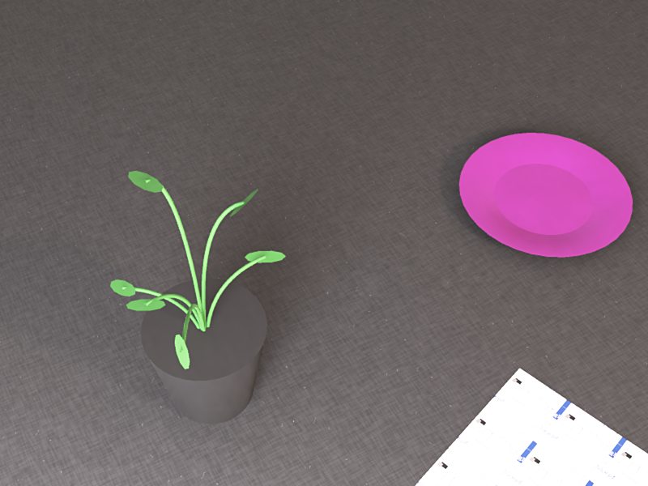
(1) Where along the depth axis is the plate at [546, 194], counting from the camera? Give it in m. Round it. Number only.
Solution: 1.4
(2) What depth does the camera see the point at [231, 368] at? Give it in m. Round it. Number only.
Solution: 1.1
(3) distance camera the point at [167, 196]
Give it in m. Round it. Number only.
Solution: 0.9
